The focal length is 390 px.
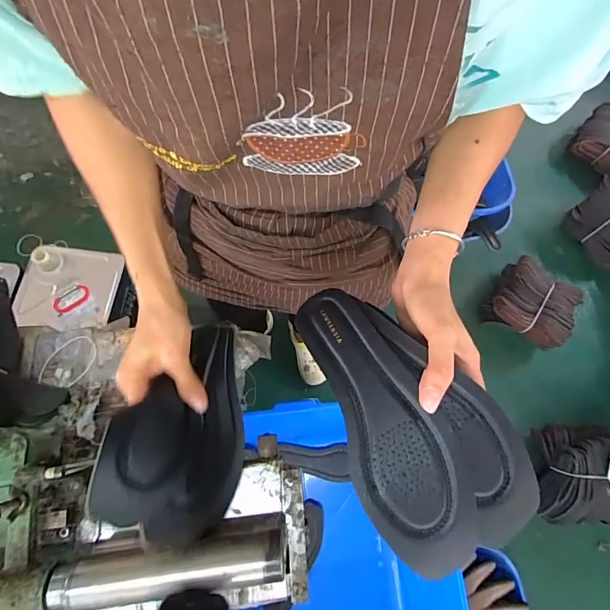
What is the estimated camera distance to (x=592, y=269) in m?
1.381

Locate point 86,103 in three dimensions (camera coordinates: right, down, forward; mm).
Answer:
(-182, -170, 332)

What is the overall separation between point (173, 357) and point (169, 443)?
0.072m

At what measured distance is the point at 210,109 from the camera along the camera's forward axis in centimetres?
19.6

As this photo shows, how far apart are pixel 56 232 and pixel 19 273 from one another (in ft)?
1.621

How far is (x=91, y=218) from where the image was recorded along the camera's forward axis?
1.492 meters

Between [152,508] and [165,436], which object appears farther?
[165,436]

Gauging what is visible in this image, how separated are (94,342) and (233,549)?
426mm

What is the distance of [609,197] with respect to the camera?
1.297 m

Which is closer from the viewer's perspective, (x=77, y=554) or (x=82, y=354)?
(x=77, y=554)

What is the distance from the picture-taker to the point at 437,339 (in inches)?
10.79

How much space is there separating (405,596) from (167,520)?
0.710 m

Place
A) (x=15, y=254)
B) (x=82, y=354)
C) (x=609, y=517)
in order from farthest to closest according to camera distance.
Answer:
1. (x=15, y=254)
2. (x=609, y=517)
3. (x=82, y=354)

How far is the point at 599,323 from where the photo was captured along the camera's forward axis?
1.322 meters

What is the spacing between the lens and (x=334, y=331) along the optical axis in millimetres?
309

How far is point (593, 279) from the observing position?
137.8cm

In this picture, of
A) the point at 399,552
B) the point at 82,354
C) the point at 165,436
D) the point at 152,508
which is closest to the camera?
the point at 399,552

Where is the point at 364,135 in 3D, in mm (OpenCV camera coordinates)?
(39, -110, 244)

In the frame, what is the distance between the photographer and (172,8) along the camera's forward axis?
144 millimetres

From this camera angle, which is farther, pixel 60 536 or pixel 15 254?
pixel 15 254

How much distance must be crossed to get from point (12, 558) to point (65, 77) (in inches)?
14.93

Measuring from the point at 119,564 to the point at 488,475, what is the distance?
290mm

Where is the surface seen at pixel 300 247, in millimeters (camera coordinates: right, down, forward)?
(-4, -63, 413)
